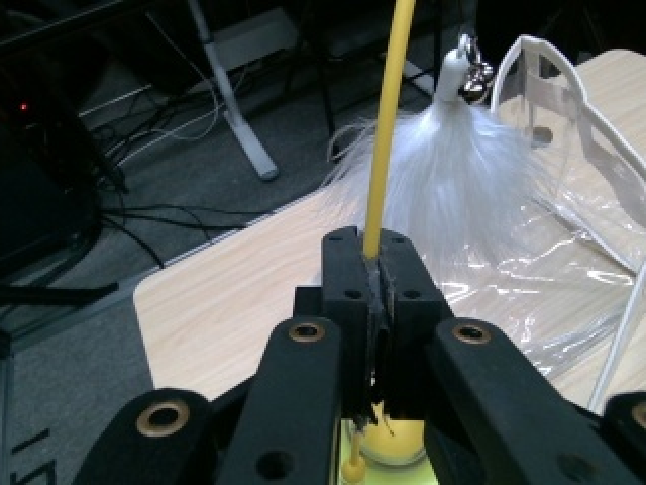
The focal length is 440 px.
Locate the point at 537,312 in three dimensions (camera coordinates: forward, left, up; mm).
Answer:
(424, -209, -68)

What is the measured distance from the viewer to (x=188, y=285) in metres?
0.531

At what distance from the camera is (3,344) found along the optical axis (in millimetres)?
1345

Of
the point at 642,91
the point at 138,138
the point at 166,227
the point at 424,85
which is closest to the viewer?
the point at 642,91

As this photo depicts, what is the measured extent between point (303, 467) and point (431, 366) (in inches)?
1.43

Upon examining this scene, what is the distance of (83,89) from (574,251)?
7.399 ft

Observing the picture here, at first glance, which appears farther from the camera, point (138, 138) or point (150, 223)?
point (138, 138)

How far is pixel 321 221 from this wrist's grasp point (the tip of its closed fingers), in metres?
0.447

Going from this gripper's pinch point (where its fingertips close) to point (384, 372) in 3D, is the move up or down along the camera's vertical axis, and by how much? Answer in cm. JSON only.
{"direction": "down", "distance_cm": 1.8}

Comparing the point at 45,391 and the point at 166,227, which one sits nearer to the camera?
the point at 45,391

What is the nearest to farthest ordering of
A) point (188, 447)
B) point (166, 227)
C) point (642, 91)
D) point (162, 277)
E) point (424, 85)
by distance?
point (188, 447)
point (162, 277)
point (642, 91)
point (166, 227)
point (424, 85)

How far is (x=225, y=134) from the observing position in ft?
6.236

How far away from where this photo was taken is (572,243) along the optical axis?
1.515 feet

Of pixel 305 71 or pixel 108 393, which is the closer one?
pixel 108 393

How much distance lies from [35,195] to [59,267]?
0.893 feet

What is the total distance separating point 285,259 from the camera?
528 millimetres

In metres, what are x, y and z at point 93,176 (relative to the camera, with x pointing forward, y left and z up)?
(1.761, 0.923, 0.264)

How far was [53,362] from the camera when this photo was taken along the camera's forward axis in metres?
1.292

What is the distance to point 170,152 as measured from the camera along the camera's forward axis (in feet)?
6.195

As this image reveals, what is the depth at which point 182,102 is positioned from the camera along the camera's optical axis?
2.133 metres

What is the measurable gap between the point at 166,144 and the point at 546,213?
1.774 m

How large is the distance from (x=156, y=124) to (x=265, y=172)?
2.545 feet

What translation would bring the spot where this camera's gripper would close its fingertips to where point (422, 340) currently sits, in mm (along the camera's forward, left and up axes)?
(-32, -8, -11)

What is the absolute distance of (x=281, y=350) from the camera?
0.068 metres

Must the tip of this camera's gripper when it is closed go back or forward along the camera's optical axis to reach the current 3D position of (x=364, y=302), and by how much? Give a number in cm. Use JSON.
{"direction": "back", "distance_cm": 3.1}

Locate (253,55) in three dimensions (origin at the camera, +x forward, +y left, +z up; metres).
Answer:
(1.734, 0.276, 0.740)

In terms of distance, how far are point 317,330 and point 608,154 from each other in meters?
0.342
